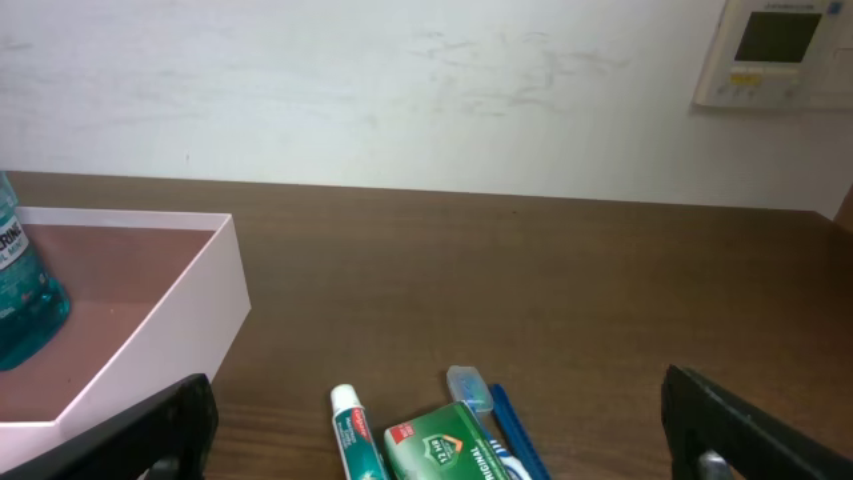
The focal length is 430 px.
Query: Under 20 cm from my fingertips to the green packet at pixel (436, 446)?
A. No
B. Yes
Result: B
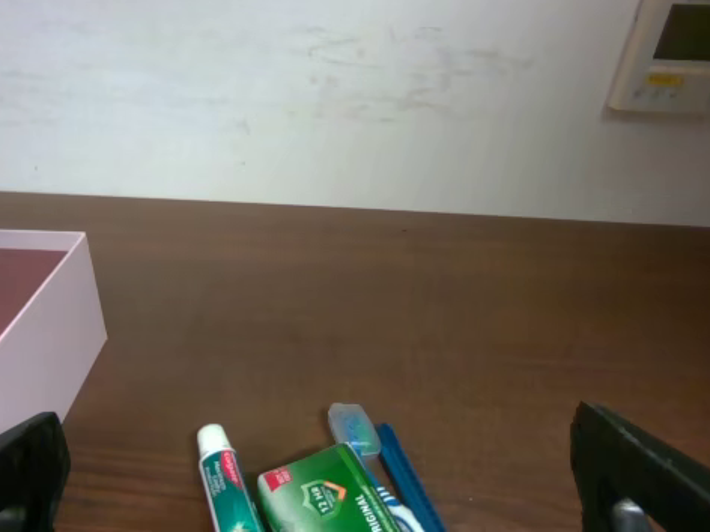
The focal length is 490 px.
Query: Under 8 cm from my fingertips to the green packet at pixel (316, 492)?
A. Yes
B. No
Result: B
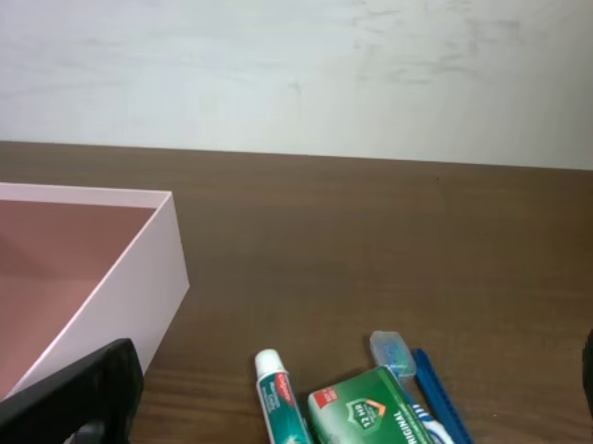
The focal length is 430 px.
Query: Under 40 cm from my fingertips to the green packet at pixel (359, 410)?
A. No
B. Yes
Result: B
